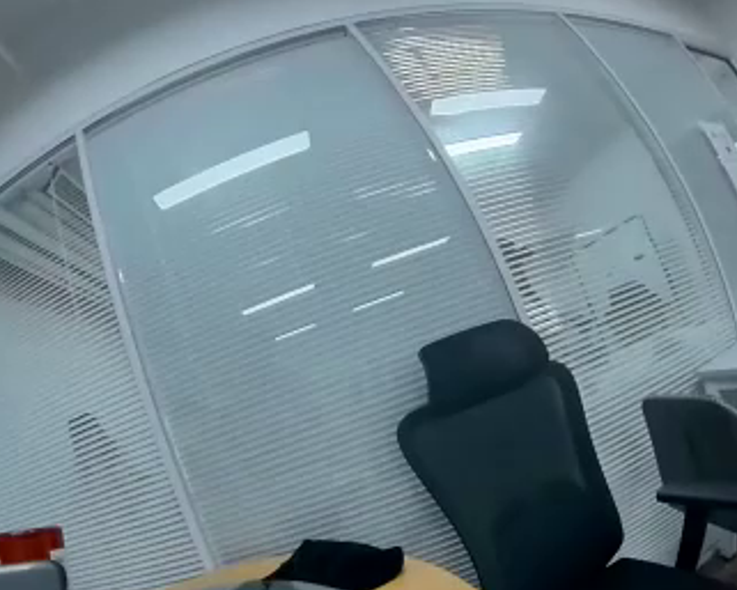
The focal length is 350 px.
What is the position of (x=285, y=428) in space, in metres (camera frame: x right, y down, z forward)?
(-0.200, 0.329, 0.805)

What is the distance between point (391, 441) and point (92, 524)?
898 millimetres

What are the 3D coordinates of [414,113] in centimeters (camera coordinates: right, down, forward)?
(16.0, -58.1, 114.7)

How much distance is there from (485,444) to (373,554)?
36.1 cm

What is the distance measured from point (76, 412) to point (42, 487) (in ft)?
0.952

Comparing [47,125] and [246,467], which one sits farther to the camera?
[47,125]

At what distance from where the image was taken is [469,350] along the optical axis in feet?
2.714

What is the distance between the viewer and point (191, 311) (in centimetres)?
86.6

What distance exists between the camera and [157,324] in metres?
0.841

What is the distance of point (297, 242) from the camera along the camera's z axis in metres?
0.961

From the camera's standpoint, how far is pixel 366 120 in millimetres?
1117

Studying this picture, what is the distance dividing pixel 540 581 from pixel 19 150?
7.253ft

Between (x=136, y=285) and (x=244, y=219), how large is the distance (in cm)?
36.6

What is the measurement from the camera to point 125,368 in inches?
30.98

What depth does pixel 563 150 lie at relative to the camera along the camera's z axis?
3.926ft

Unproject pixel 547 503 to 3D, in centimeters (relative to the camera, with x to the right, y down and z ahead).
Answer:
(43.7, 43.9, 69.0)

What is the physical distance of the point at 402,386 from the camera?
878mm

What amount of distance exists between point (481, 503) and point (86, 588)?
3.797 ft

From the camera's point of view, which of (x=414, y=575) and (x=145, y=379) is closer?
(x=414, y=575)

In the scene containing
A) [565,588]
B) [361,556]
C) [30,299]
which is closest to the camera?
[361,556]

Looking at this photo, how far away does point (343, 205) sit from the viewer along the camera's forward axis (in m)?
1.012

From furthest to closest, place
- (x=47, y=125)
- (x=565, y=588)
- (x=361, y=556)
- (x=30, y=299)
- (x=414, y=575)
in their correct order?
(x=47, y=125)
(x=30, y=299)
(x=565, y=588)
(x=361, y=556)
(x=414, y=575)
